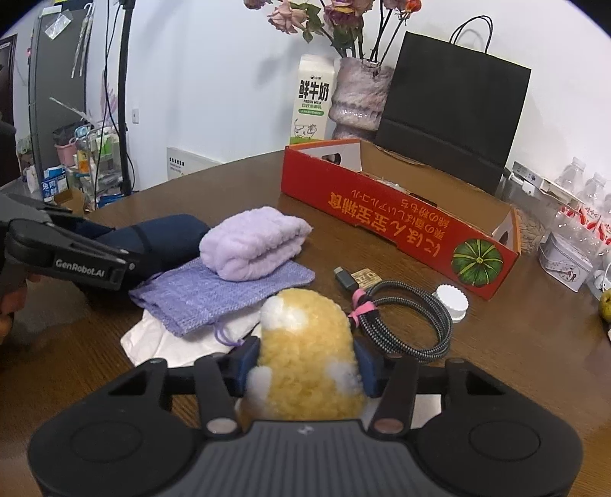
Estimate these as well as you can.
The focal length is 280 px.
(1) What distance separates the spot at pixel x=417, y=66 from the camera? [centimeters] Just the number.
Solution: 38.6
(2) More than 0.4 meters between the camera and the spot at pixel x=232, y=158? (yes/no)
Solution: yes
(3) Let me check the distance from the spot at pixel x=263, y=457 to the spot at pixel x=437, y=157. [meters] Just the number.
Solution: 0.531
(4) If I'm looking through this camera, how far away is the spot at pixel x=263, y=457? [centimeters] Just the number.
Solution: 4.6
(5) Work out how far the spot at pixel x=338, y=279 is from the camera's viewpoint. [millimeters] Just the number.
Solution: 241
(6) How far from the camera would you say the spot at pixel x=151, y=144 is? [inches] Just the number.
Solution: 45.3
